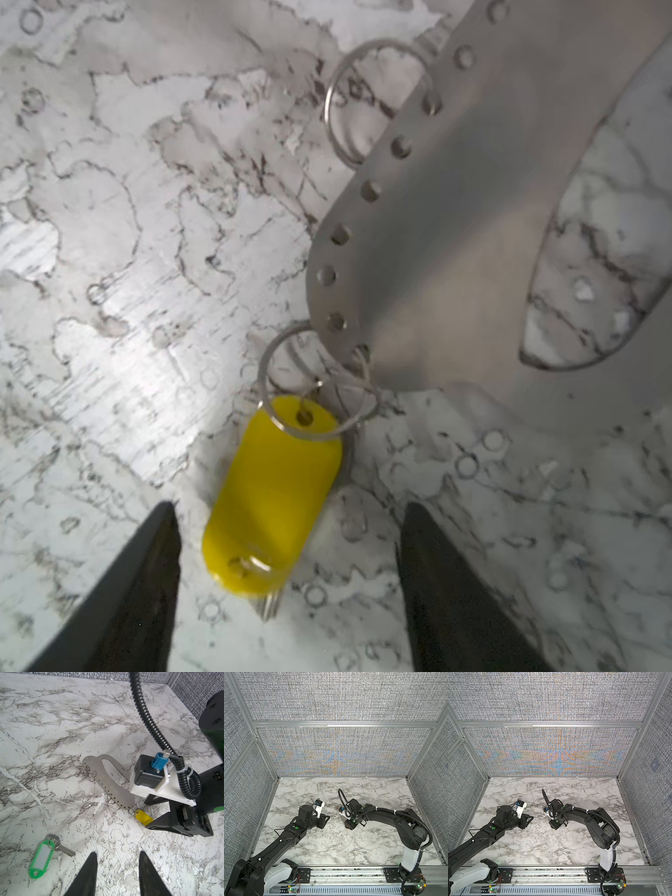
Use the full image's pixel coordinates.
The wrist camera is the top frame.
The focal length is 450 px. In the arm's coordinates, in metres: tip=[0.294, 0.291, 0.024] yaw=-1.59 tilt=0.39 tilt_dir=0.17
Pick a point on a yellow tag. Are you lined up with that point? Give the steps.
Yellow tag: at (271, 493)
Going straight down, the gripper lands at: (289, 521)
Offset right in the picture ≈ -0.004 m
Offset up in the picture ≈ 0.005 m
Picture right, in the arm's axes = (cos(yaw), sin(yaw)) = (cos(-1.59), sin(-1.59)) = (-0.019, -1.000)
Picture up, in the arm's axes = (-sin(yaw), cos(yaw)) = (1.000, -0.019)
Move = offset right * picture right + offset up * picture up = -0.004 * (-0.019, -1.000) + 0.005 * (1.000, -0.019) = (0.005, 0.004) m
Goal = tip + move = (0.294, 0.291) + (0.005, 0.004) = (0.299, 0.295) m
Length of the move = sqrt(0.005^2 + 0.004^2) = 0.006 m
Lined up (within 0.02 m)? 0.006 < 0.02, so yes
